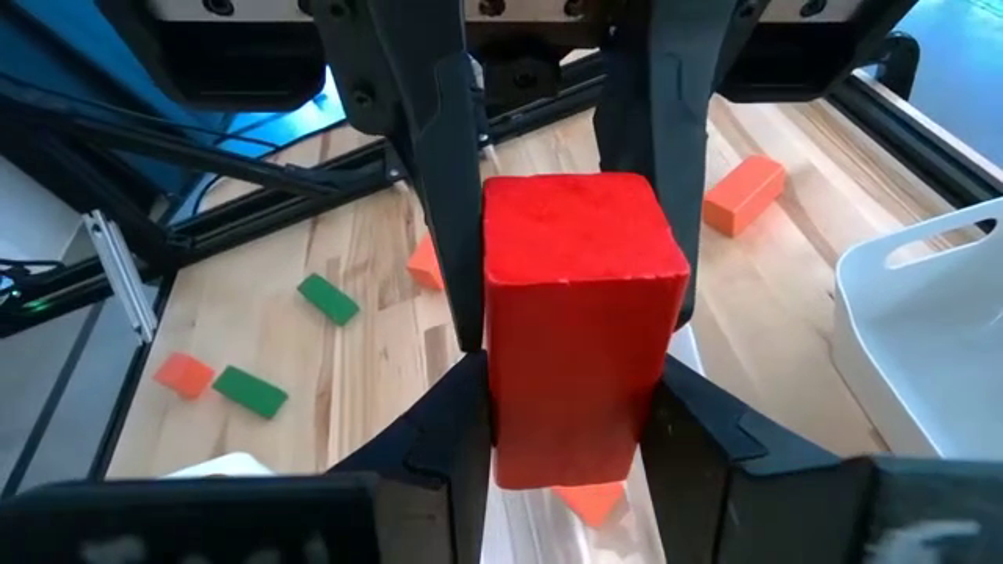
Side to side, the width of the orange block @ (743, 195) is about 3.8cm.
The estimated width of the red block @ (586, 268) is 2.9cm.
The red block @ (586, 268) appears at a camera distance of 7.5cm.
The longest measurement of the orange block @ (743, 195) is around 6.9cm.
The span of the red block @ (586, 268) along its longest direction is 6.2cm.
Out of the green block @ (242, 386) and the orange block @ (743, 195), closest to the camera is the orange block.
